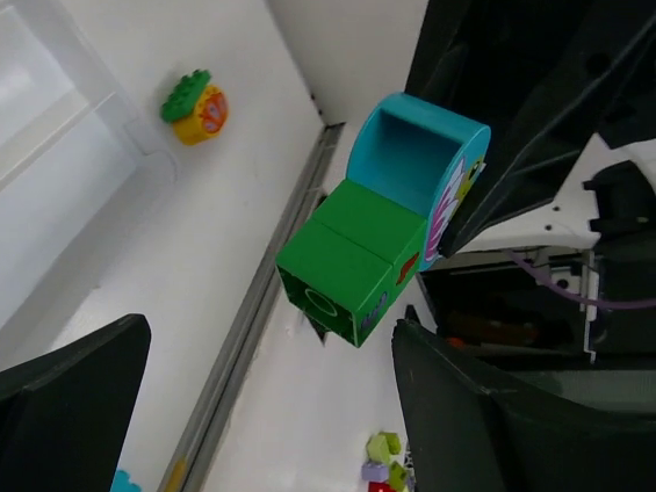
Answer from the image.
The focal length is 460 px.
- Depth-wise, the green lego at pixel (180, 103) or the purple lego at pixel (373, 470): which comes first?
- the green lego
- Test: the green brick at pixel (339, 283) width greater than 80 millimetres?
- nope
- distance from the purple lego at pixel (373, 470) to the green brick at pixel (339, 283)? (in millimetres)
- 655 millimetres
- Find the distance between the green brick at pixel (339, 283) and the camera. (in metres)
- 0.133 metres
